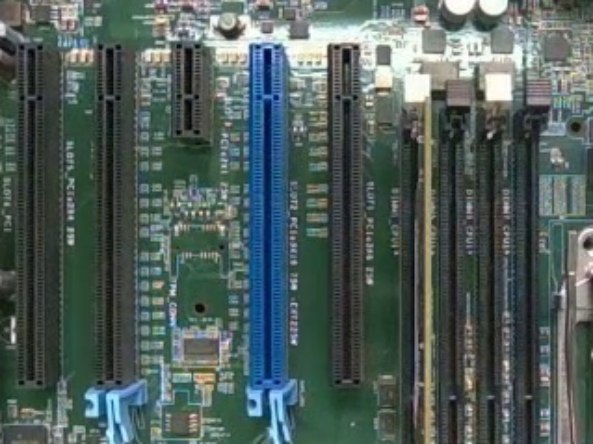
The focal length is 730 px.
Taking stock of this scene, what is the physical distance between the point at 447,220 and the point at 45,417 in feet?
0.397

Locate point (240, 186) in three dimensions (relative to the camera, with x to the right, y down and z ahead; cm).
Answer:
(-1.5, -1.0, 20.2)

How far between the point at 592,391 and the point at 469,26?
105 millimetres

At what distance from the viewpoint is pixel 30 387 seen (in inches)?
7.91

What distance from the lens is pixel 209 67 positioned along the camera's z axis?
201 mm

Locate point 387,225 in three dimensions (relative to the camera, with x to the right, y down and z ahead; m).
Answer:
(0.025, 0.001, 0.197)

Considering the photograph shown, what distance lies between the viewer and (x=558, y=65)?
19.4cm

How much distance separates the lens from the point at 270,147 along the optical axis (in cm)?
19.5

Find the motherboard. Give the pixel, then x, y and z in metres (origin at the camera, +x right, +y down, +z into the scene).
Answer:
[205,248], at (-0.024, 0.007, 0.203)

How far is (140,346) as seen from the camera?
0.668 ft

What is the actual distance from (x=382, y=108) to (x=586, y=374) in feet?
0.299

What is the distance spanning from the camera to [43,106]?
0.668 feet

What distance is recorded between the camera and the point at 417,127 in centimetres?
19.0

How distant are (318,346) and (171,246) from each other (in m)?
0.048

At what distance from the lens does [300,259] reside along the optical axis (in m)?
0.200
